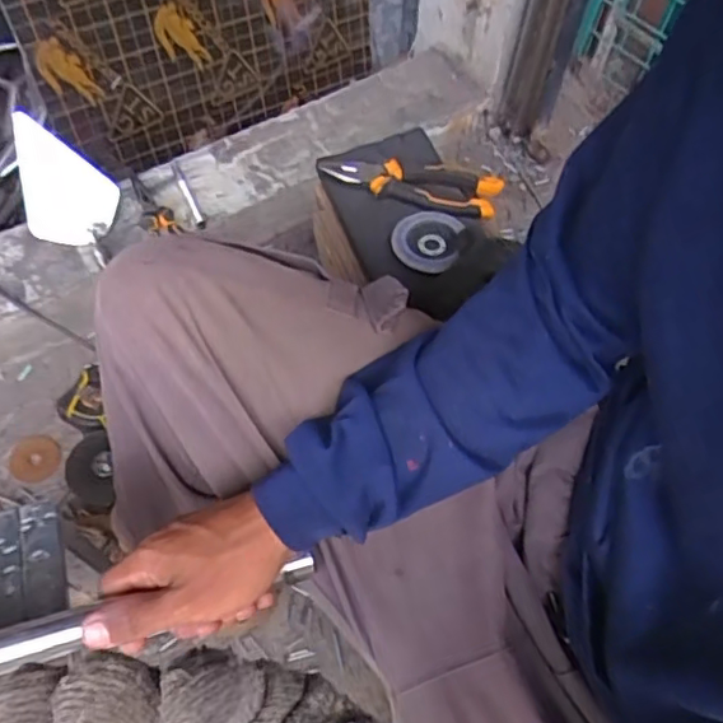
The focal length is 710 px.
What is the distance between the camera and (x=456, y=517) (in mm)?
449

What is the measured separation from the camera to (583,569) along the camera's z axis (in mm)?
417

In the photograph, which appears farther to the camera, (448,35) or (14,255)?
(448,35)

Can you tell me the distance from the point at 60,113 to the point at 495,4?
2.177ft

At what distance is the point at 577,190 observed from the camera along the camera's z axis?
40.1 cm

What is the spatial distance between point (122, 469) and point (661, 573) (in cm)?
44.4

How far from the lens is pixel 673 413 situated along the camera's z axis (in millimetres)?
335

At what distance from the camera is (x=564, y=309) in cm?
40.7

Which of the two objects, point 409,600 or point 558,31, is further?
point 558,31

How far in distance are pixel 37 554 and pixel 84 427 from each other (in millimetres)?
475

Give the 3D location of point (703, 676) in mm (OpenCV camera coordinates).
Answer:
(149, 137, 308)

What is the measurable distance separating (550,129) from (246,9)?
54.7 centimetres

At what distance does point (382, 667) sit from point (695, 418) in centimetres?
24.3

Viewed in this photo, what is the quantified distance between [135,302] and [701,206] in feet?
1.142

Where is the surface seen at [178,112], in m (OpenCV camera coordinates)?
(-0.287, -0.391, 1.115)

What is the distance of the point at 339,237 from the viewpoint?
0.773 m

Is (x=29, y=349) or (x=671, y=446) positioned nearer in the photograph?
(x=671, y=446)

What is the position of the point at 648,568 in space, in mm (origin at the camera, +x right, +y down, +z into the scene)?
(150, 108, 370)

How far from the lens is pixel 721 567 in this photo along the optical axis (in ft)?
1.036

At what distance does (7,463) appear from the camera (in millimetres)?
916

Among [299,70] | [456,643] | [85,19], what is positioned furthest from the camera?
[299,70]

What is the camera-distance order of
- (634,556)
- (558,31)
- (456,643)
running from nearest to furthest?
(634,556)
(456,643)
(558,31)

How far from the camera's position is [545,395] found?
1.406 ft
